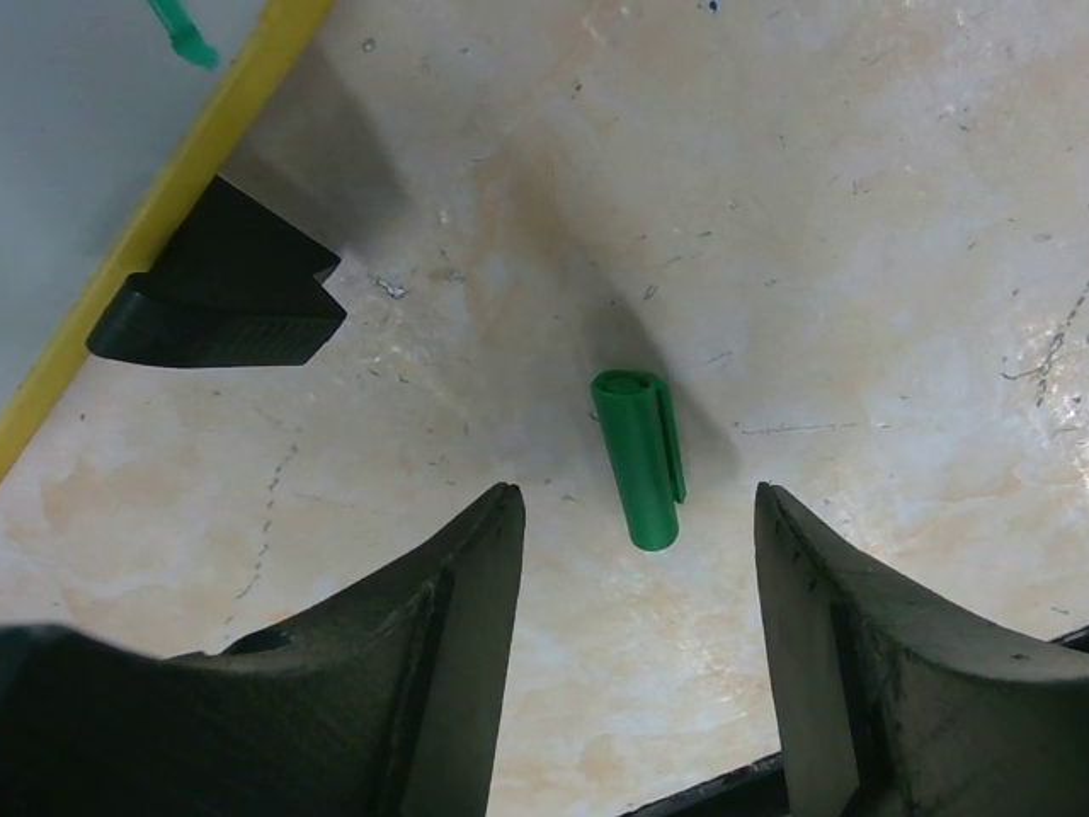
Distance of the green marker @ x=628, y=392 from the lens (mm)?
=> about 138 mm
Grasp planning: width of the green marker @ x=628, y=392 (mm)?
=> about 15 mm
